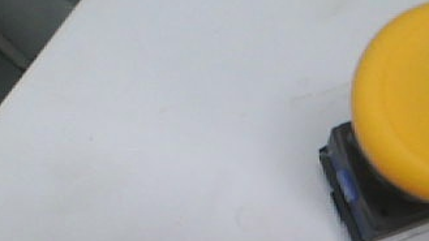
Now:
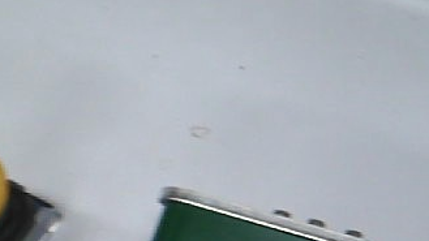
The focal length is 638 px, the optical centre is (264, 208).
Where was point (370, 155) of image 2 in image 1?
out of view
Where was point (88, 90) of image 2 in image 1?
out of view
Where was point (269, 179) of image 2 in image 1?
out of view
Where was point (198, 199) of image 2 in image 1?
out of view
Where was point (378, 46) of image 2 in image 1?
out of view
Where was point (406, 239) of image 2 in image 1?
out of view
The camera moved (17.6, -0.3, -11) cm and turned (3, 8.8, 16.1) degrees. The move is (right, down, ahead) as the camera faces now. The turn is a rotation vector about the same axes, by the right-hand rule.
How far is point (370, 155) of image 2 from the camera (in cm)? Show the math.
Match in image 1: out of view, so can't triangulate
Depth by eye ≈ 31.6 cm
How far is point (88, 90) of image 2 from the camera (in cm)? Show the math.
Match in image 1: out of view, so can't triangulate
Depth by eye ≈ 31.9 cm
